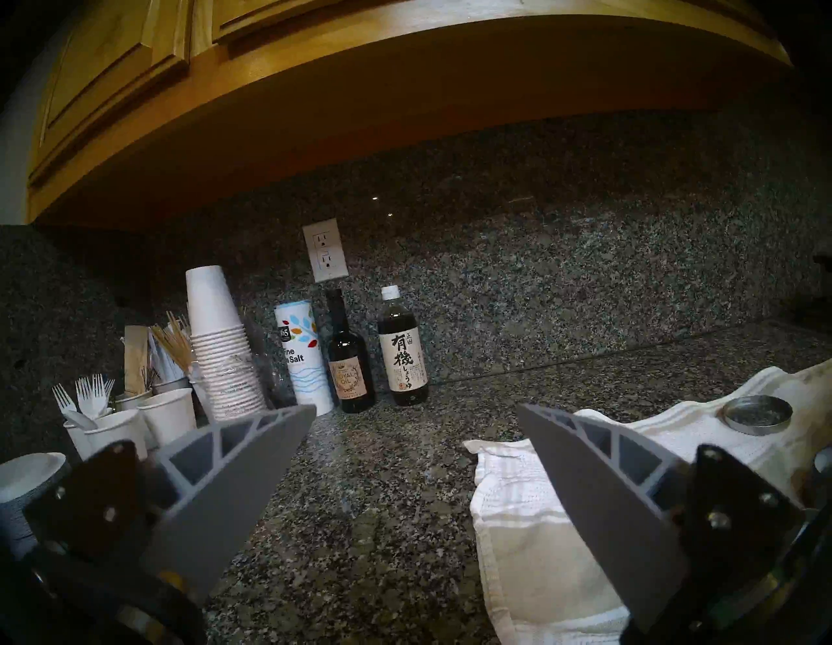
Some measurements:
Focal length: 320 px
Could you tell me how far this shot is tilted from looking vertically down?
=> 83°
